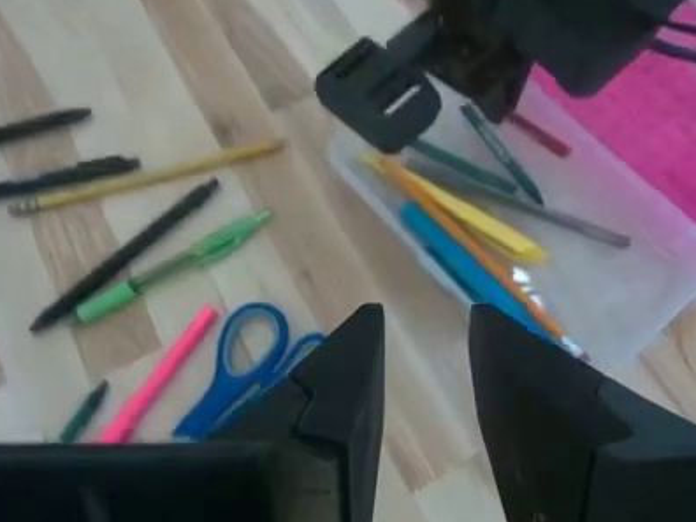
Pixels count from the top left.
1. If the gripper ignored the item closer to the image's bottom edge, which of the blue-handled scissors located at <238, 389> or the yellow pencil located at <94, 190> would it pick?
the yellow pencil
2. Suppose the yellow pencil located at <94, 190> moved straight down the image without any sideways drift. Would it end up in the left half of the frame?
yes
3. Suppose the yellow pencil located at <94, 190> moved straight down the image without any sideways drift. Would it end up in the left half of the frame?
yes
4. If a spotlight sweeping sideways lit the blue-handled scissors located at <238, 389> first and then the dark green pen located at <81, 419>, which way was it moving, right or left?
left
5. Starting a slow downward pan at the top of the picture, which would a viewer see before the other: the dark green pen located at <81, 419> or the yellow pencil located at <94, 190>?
the yellow pencil
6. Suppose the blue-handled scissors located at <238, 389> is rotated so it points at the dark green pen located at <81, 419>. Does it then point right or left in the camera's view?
left
